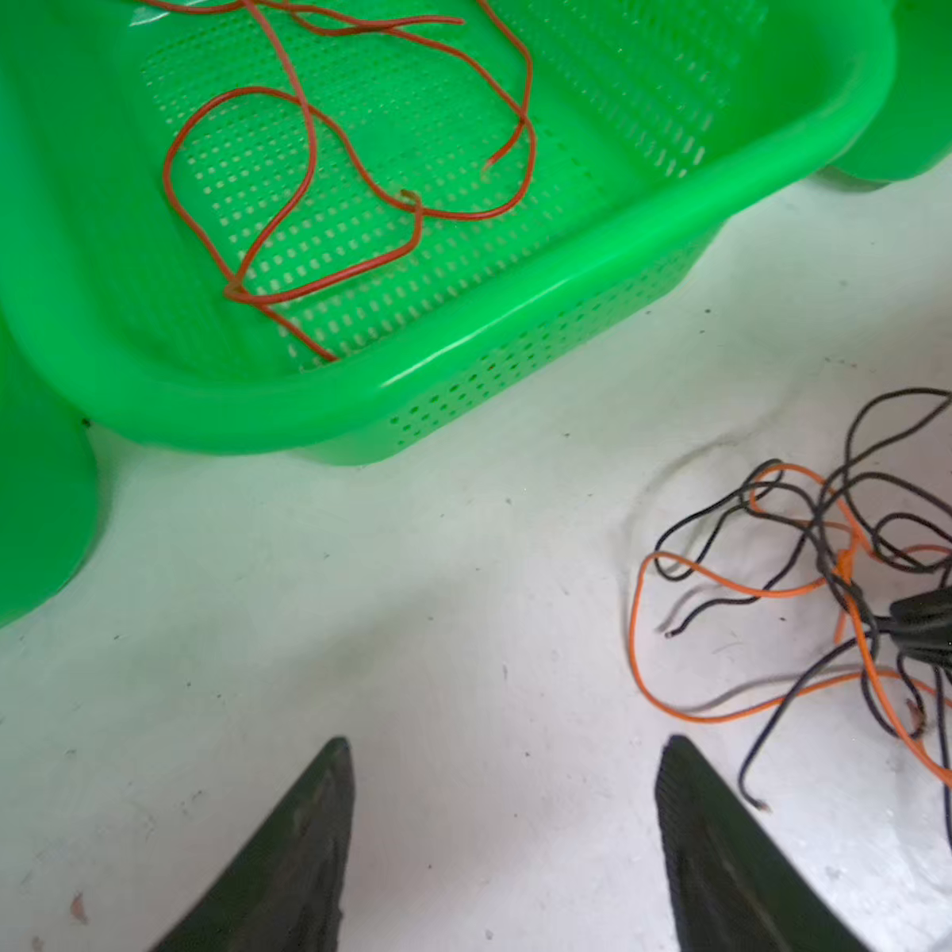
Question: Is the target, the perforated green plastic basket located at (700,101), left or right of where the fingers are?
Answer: right

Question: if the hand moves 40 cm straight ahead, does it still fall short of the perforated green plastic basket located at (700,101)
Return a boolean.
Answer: False

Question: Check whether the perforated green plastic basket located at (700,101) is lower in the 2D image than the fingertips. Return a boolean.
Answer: False

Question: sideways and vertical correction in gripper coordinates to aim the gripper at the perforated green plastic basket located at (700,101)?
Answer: Right: 8.4 cm / up: 11.6 cm

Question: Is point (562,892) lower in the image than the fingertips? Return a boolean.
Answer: True

